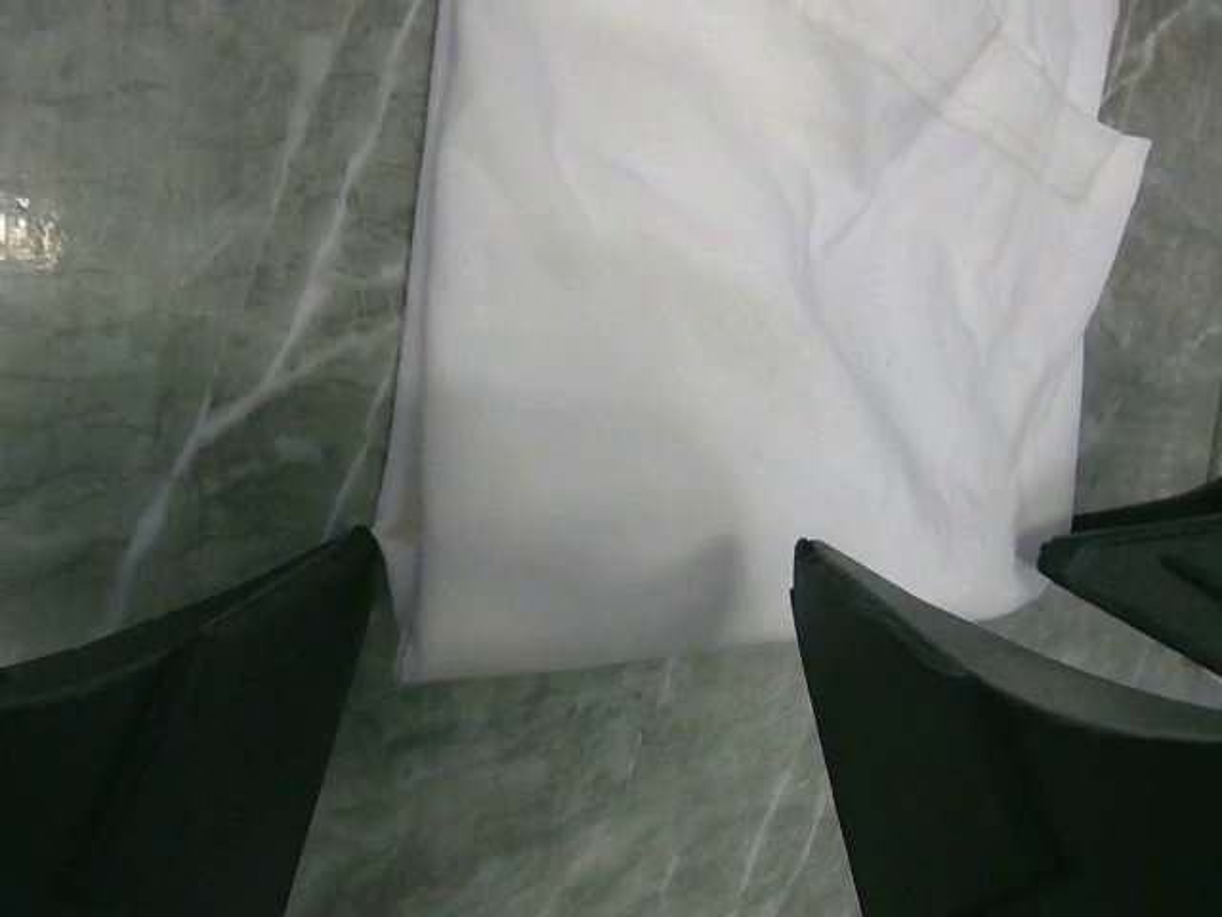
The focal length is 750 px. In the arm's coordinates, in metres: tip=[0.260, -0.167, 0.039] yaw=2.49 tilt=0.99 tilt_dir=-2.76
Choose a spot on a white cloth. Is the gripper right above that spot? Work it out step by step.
White cloth: at (760, 262)
Where the gripper would land: (548, 543)
Error right in the image: about 0.060 m
Error up in the image: about 0.065 m
Image right, in the arm's axes = (cos(yaw), sin(yaw)) = (cos(2.49), sin(2.49)) = (-0.795, 0.606)
Image up, in the arm's axes = (-sin(yaw), cos(yaw)) = (-0.606, -0.795)
Move = error right * image right + error up * image up = 0.060 * (-0.795, 0.606) + 0.065 * (-0.606, -0.795) = (-0.087, -0.015) m
New position = tip + move = (0.260, -0.167) + (-0.087, -0.015) = (0.173, -0.182) m
Distance to move = sqrt((-0.087)^2 + (-0.015)^2) = 0.088 m
Lined up (within 0.02 m)? 0.088 >= 0.02, so no
